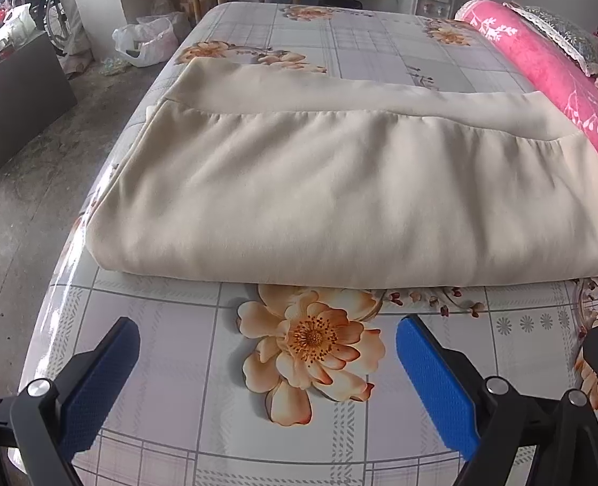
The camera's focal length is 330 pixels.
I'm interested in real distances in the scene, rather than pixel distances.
[INFO] distance the spot at (373,407) to the spot at (215,35): 52.7cm
[INFO] distance the spot at (169,104) to the spot at (154,239): 14.0cm
[INFO] distance the spot at (216,251) to the spot at (167,268): 3.6cm
[INFO] more remote of the spot at (215,35) and the spot at (216,251): The spot at (215,35)
[INFO] camera depth of the spot at (154,239): 20.2cm
